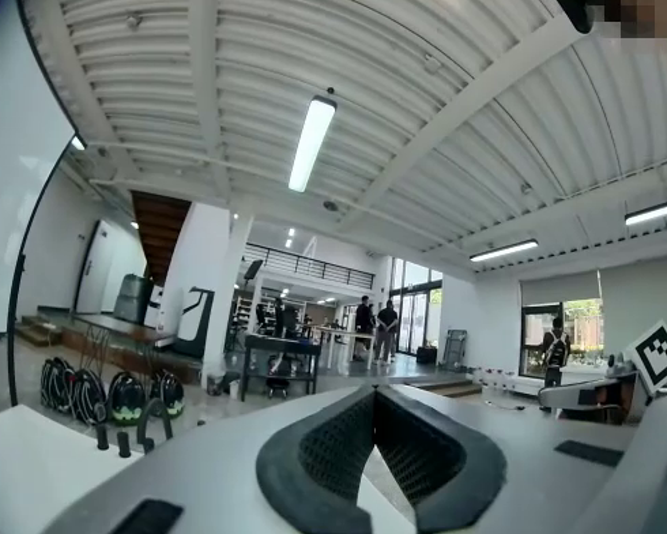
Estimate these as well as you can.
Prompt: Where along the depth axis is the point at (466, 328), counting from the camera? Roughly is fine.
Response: ~450 centimetres

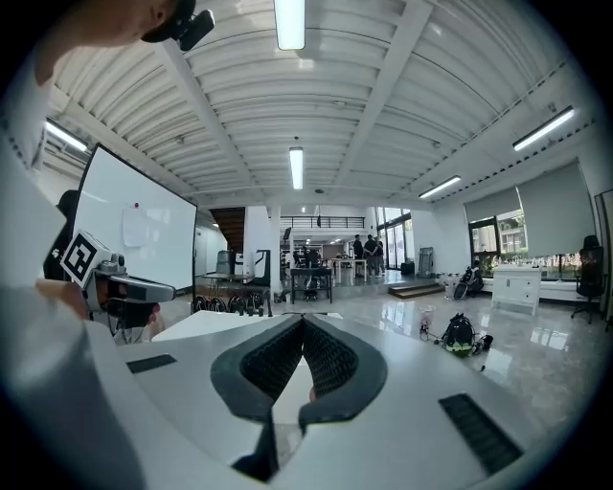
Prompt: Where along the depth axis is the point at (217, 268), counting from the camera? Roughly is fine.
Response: ~493 centimetres

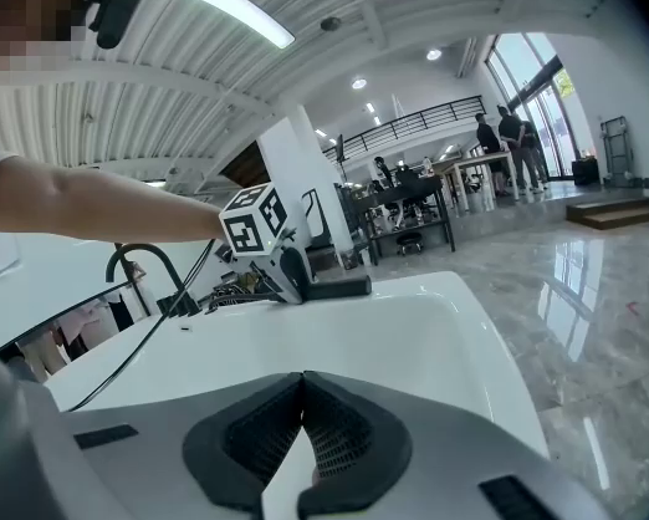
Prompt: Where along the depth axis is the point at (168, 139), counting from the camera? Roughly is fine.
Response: ~222 centimetres

